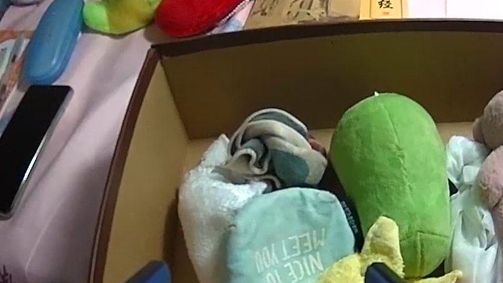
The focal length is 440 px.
Suppose the robot wants the lime green plush at (388, 157) dead centre in its view. Should it rotate the camera left or right? right
Leave the leftmost of the two items and take the other. Which one gets taken, the teal pouch at (287, 235) or the lime green plush at (388, 157)? the lime green plush
